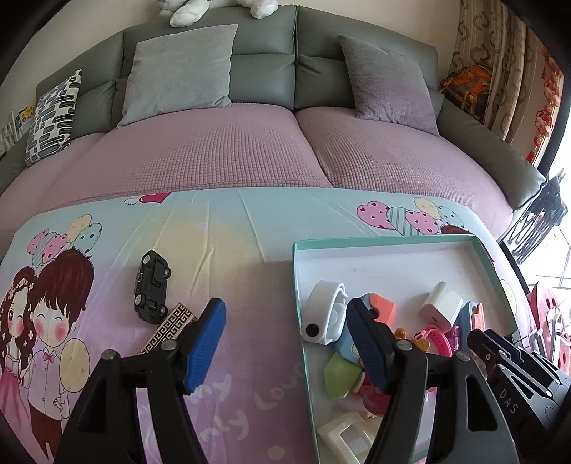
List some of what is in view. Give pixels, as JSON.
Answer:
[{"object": "blown-out window", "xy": [560, 246]}]

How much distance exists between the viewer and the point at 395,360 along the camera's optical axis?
6.9cm

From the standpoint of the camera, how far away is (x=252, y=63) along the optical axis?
23.88 inches

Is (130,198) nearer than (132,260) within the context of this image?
No

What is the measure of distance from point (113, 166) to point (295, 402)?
54.6 centimetres

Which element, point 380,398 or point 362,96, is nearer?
point 380,398

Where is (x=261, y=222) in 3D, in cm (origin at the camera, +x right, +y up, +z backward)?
(-2.9, 2.9, -27.0)

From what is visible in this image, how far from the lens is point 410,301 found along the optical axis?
210 millimetres

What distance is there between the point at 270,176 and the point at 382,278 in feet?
0.814

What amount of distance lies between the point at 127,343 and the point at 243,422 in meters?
0.133

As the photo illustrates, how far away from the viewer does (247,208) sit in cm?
28.5

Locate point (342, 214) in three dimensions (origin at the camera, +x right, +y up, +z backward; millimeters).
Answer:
(79, 43, -292)

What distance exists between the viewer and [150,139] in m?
0.425

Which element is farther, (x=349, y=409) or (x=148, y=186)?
(x=148, y=186)

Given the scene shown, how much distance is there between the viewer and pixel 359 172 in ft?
1.351

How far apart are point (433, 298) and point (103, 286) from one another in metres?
0.367

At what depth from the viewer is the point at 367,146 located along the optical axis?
18.03 inches

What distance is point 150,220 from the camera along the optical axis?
10.20 inches
